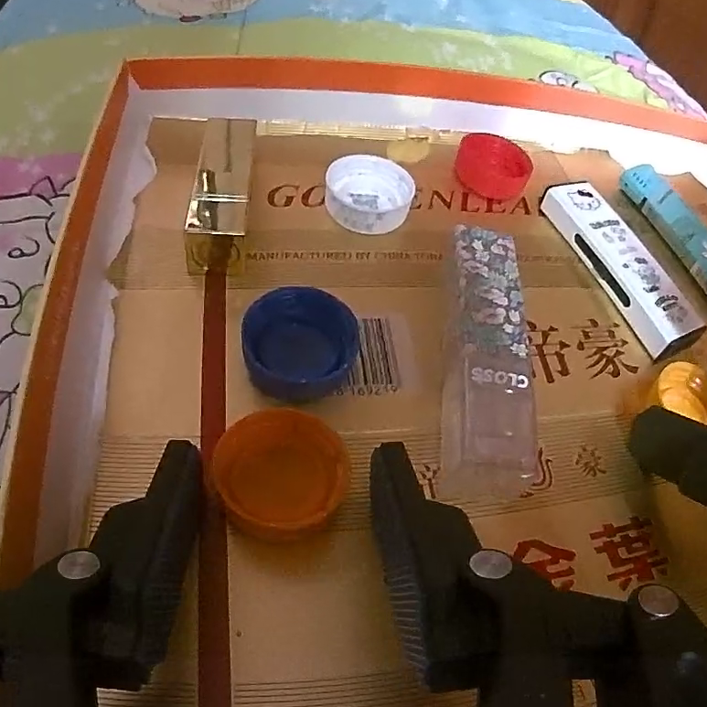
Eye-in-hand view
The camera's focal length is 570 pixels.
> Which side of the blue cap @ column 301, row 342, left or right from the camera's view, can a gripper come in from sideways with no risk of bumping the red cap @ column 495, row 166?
left
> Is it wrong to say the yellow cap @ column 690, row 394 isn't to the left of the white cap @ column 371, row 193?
no
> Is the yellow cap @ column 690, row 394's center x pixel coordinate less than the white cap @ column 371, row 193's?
no
